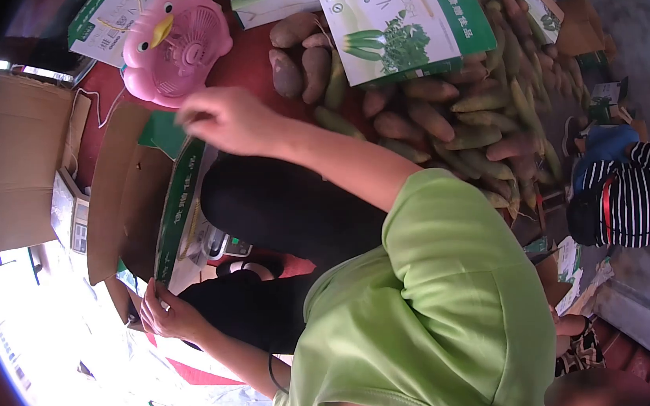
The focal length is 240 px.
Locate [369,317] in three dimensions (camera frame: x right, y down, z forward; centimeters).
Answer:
(4.0, 10.6, 20.3)

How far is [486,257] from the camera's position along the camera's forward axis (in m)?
0.148

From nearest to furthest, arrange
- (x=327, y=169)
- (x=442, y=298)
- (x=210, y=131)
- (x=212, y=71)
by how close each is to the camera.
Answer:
1. (x=442, y=298)
2. (x=210, y=131)
3. (x=327, y=169)
4. (x=212, y=71)

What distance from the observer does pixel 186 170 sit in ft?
0.981

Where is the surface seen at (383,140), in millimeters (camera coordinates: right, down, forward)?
(170, -181, 671)

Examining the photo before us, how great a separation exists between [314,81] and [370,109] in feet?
0.576

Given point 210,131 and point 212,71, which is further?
point 212,71

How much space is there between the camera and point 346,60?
47.7cm

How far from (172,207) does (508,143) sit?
0.771 meters

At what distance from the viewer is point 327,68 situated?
0.612 metres

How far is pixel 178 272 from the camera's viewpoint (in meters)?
0.396

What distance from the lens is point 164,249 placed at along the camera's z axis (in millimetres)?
303

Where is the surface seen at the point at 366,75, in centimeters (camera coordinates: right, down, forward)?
(8.7, -27.9, 47.2)

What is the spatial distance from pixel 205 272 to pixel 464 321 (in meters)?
0.843

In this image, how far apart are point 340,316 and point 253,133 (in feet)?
0.688

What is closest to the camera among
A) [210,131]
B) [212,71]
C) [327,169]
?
[210,131]

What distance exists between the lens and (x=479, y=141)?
546mm

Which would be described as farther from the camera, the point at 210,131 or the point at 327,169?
the point at 327,169

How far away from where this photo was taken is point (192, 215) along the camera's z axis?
377mm

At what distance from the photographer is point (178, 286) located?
1.320 ft

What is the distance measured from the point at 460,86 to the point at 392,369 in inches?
27.66

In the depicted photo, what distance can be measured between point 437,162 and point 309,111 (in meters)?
0.426
